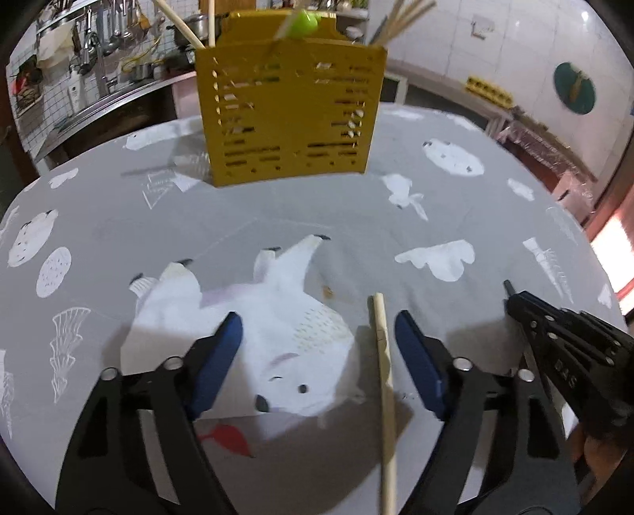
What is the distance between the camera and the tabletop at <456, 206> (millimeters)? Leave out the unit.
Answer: 218
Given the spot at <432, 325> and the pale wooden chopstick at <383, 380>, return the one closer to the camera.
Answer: pale wooden chopstick at <383, 380>
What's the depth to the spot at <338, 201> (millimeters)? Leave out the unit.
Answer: 204
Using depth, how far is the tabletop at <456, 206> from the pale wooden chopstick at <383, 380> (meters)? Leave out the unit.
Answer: 0.187
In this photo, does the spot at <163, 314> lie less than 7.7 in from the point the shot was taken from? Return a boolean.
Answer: True
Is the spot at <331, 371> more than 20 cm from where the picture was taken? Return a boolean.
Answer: False
